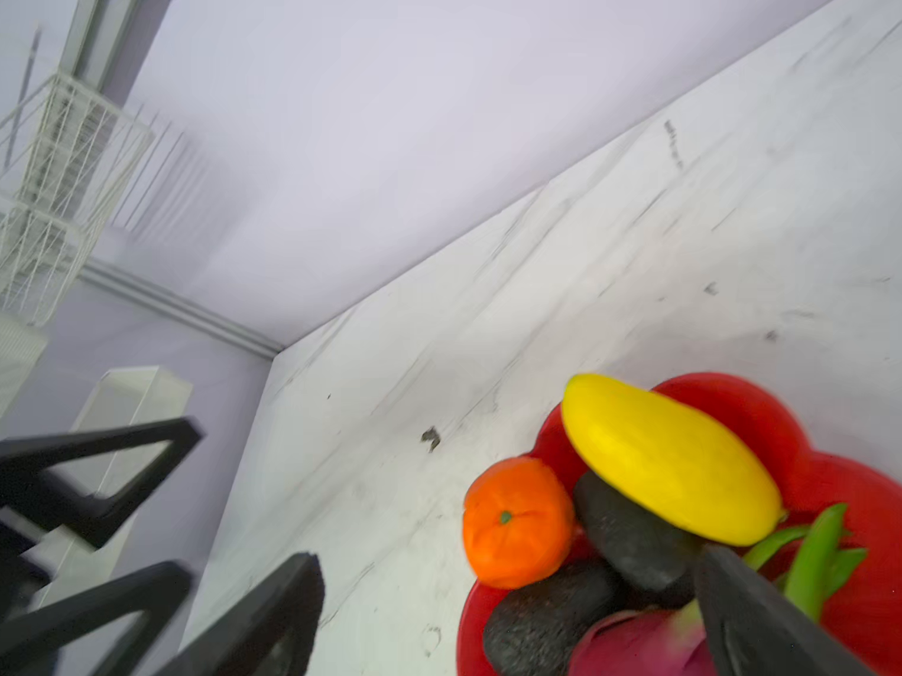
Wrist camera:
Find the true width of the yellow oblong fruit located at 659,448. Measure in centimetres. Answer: 5.7cm
